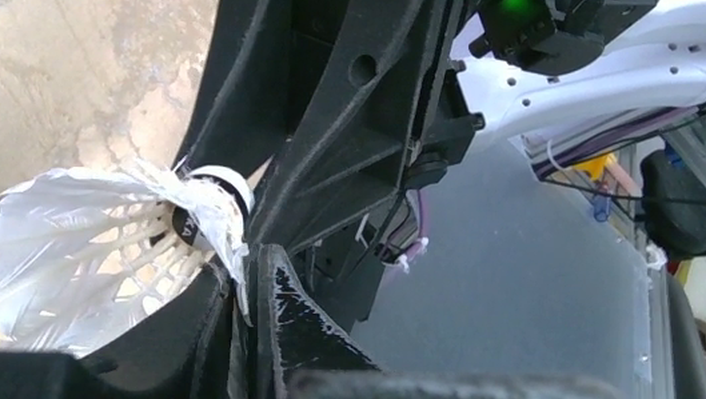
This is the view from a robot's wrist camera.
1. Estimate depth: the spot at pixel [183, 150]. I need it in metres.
0.183 m
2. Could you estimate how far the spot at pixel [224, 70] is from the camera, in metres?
0.184 m
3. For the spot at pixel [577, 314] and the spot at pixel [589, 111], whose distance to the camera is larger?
The spot at pixel [577, 314]
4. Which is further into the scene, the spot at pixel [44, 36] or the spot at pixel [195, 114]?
The spot at pixel [44, 36]
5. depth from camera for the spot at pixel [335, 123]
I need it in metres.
0.172 m
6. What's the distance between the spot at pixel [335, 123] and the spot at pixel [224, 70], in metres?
0.044 m
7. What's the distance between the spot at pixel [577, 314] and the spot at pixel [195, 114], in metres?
0.642 m
